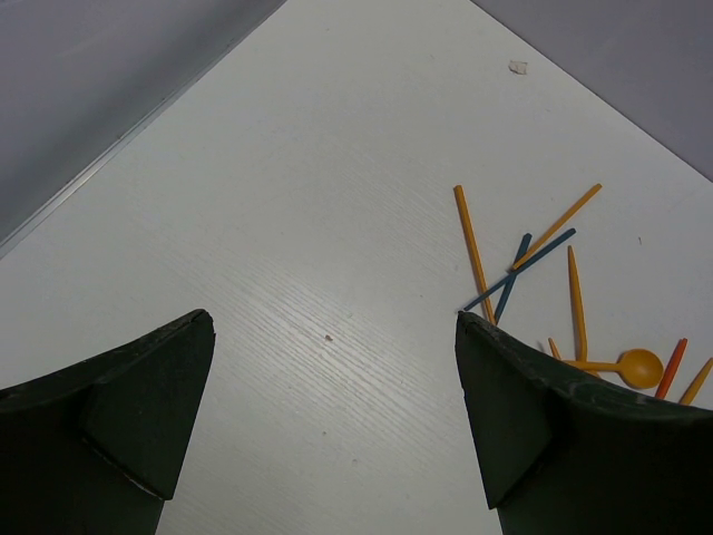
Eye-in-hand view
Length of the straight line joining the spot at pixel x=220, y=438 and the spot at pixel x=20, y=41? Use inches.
Straight line: 12.4 inches.
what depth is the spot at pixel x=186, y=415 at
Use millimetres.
That's 126 millimetres.
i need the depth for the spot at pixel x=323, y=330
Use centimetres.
It's 39.1 centimetres away.
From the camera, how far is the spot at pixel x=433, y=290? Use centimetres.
About 43.2 centimetres.
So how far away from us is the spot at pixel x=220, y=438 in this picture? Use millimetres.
Close to 343 millimetres.
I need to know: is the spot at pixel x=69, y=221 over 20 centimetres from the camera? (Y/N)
Y
